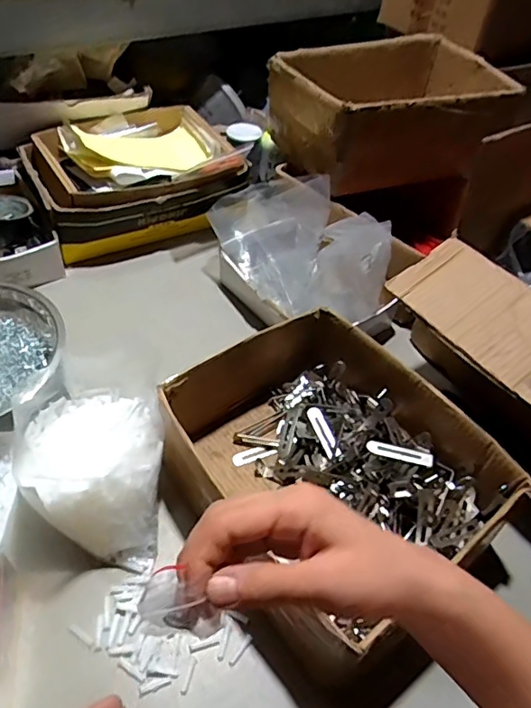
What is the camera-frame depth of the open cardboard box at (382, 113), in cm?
87.9
